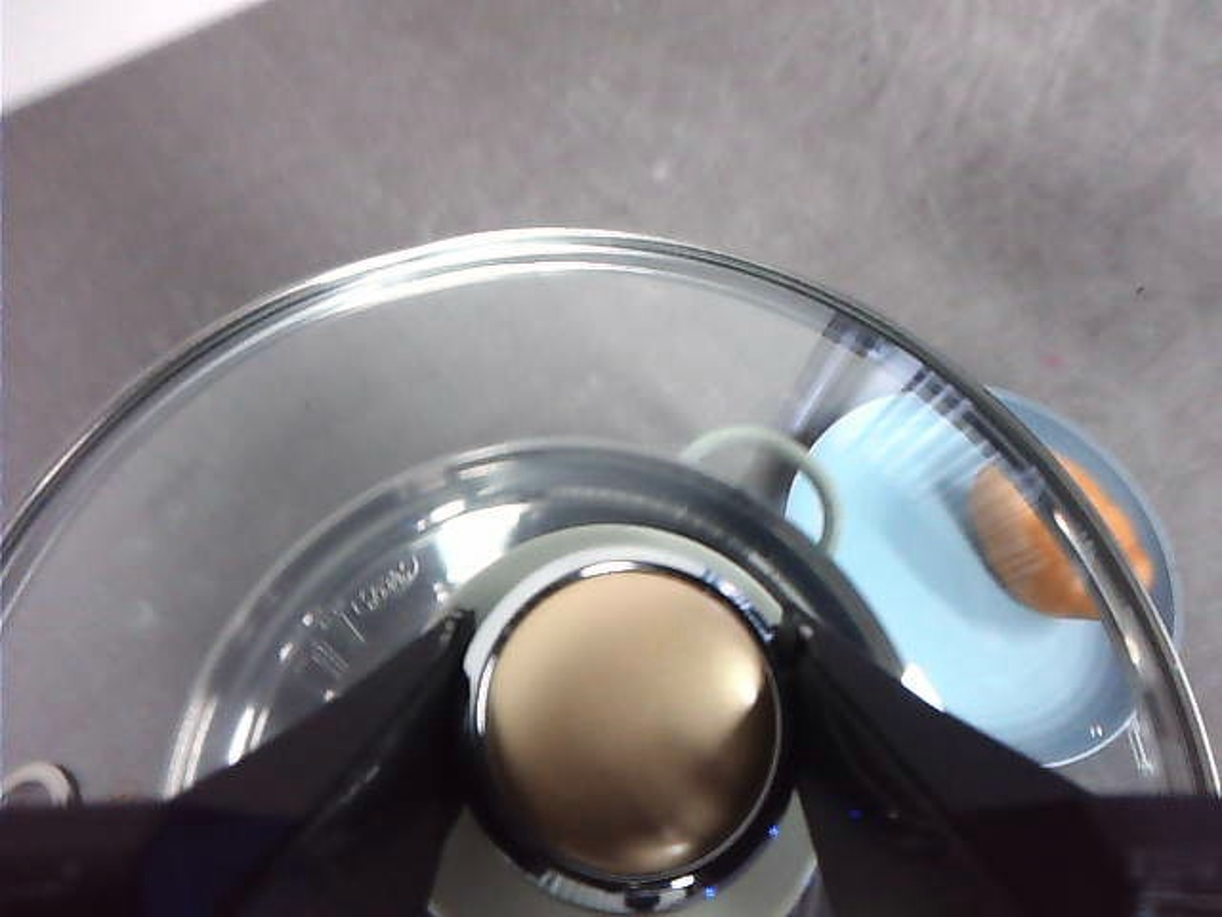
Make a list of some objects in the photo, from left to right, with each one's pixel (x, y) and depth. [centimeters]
1. light blue plate: [902, 476]; 47.7 cm
2. orange food item: [1020, 549]; 44.1 cm

